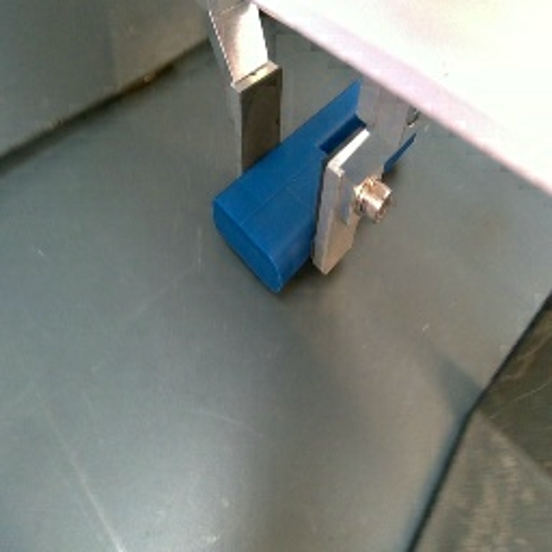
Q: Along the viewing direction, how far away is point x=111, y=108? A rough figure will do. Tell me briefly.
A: Close to 192 mm.
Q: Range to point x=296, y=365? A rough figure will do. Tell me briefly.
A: 126 mm, roughly.
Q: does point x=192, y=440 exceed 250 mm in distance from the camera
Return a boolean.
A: False
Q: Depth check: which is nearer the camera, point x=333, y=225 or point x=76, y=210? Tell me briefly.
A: point x=333, y=225
